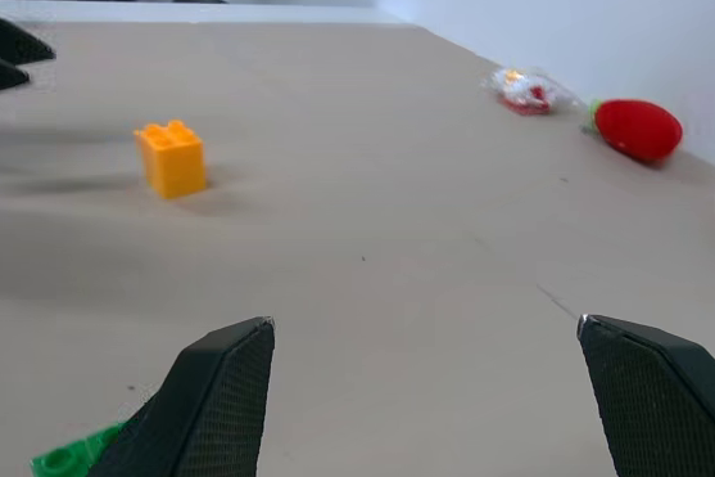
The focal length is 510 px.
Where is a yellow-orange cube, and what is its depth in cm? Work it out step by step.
Location: (172, 149)
Opposite edges: (165, 128), (183, 195)
Size in the image = √((183 − 165)² + (195 − 128)²) = 69 px
True size ≈ 4.4 cm
Depth = focal length × true size / size in the image = 510 × 4.4 / 69 = 32.5 cm
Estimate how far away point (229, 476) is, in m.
0.07
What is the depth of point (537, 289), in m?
0.33
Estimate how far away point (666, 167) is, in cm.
55.1
